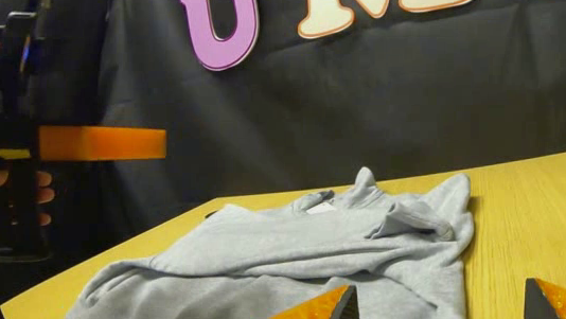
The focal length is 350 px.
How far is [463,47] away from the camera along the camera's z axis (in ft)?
1.677

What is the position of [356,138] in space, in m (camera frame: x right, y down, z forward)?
(0.149, -0.048, 0.674)

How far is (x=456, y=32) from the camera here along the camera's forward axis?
1.677ft

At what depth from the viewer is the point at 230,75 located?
0.795 metres

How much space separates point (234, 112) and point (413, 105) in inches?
16.83

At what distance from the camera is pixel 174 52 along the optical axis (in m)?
0.884

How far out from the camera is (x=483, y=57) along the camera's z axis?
497 mm

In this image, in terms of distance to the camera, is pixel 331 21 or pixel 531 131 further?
pixel 331 21

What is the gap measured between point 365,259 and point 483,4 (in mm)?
529

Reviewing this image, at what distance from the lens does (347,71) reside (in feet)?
2.111

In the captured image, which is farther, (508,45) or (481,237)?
(508,45)

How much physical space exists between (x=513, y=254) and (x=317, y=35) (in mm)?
584

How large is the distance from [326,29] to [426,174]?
38.9 cm

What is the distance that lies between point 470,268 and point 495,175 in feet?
0.965

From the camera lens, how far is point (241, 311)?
29.0cm

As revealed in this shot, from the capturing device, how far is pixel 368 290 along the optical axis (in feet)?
0.894

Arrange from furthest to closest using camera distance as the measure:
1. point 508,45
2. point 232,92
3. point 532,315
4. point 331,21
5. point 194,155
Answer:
point 194,155 → point 232,92 → point 331,21 → point 508,45 → point 532,315

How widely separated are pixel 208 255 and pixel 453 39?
0.568 metres

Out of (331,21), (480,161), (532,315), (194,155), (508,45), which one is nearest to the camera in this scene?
(532,315)

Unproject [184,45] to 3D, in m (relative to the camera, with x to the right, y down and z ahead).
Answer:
(-0.296, -0.326, 0.856)

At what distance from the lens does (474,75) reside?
0.515 metres

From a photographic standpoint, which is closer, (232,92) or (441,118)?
(441,118)

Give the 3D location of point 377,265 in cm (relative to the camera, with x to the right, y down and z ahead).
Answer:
(8.1, 11.3, 29.5)
